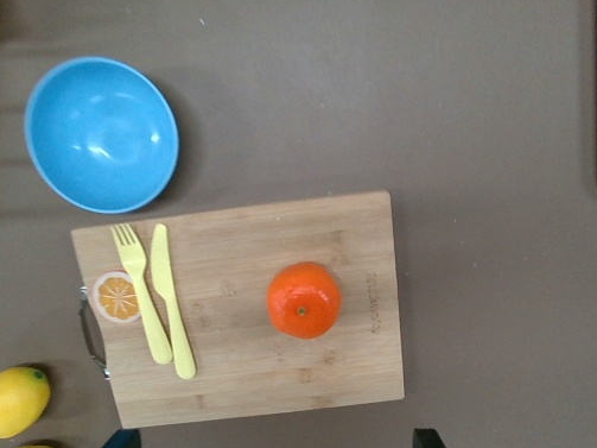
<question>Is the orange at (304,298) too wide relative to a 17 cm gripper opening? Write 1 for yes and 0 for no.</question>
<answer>0</answer>
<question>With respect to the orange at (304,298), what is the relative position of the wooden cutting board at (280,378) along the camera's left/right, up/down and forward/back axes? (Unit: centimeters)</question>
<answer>left 2.7 cm; down 9.5 cm; forward 8.6 cm</answer>
